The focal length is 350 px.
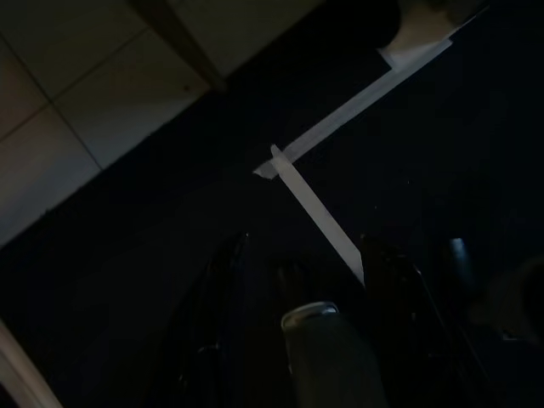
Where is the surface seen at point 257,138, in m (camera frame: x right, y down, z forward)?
(-0.033, -0.130, 0.705)

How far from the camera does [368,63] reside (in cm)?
71.1

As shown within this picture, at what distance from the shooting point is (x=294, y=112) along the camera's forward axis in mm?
707

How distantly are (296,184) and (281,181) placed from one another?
1.16 inches

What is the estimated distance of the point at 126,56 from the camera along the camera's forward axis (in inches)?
28.91

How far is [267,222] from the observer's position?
697 millimetres

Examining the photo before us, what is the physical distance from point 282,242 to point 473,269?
0.37 meters

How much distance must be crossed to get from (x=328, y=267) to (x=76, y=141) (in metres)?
0.58

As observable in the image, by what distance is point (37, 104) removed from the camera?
0.74 m

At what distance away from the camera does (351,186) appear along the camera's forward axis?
2.283 feet

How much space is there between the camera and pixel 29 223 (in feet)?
2.35

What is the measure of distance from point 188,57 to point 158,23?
94mm

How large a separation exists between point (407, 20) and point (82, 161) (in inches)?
28.92

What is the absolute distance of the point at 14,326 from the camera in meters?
0.70

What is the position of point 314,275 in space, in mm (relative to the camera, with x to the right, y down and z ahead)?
(79, 145, 691)

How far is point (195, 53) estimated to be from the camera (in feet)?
1.88

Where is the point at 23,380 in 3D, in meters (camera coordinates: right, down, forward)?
(-0.507, 0.359, 0.700)

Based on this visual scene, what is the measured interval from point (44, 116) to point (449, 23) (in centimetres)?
86.9
